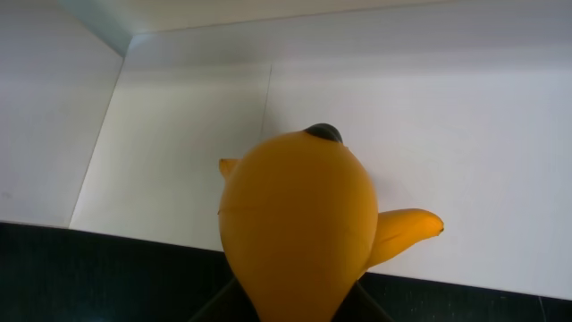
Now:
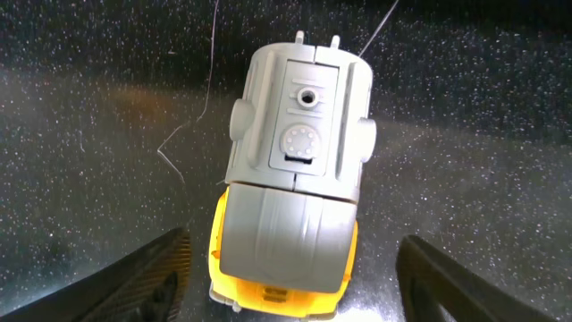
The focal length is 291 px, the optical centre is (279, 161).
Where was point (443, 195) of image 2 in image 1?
out of view
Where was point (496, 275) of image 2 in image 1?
out of view
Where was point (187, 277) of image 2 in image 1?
on the gripper
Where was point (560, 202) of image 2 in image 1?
out of view
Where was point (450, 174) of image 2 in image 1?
out of view
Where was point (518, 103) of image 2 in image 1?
out of view
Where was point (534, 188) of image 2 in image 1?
out of view
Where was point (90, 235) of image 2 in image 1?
out of view
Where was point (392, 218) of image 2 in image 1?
out of view
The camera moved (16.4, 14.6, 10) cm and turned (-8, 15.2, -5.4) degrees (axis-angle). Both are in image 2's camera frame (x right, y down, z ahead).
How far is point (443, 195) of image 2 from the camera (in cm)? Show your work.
Same point in image 1: out of view, so can't triangulate
Depth by eye ≈ 15.8 cm
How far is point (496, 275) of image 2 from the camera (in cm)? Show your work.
Same point in image 1: out of view, so can't triangulate
Depth by eye ≈ 14.9 cm
